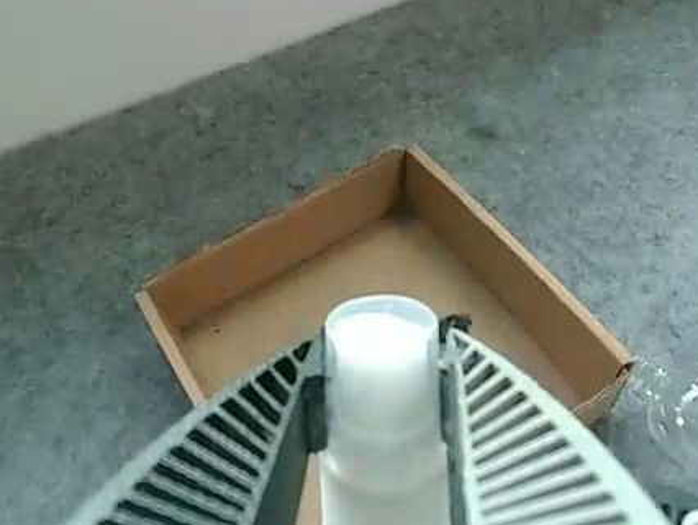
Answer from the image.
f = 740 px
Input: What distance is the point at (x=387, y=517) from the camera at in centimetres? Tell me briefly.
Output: The point at (x=387, y=517) lies at roughly 13.1 centimeters from the camera.
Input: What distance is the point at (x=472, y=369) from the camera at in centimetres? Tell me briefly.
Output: The point at (x=472, y=369) lies at roughly 11.7 centimeters from the camera.
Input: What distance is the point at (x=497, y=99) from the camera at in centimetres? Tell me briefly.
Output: The point at (x=497, y=99) lies at roughly 44.6 centimeters from the camera.
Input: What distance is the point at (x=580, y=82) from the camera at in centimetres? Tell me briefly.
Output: The point at (x=580, y=82) lies at roughly 44.9 centimeters from the camera.
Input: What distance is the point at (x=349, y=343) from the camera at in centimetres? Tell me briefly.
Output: The point at (x=349, y=343) lies at roughly 12.2 centimeters from the camera.
